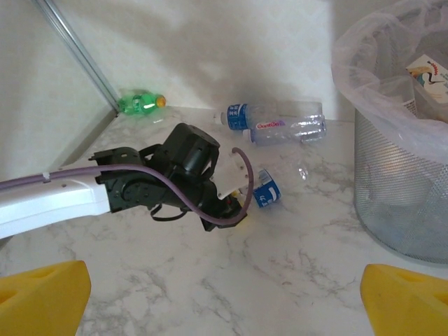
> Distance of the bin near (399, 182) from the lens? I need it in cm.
The bin near (399, 182) sits about 31.5cm away.
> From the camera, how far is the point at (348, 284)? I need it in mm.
Its depth is about 426mm.
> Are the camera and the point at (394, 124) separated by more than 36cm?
No
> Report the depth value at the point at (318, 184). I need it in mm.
Approximately 549mm.
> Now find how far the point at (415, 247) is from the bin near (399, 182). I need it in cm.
My estimate is 14.0cm.
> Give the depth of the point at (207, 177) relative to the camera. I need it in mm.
Roughly 398mm from the viewpoint.
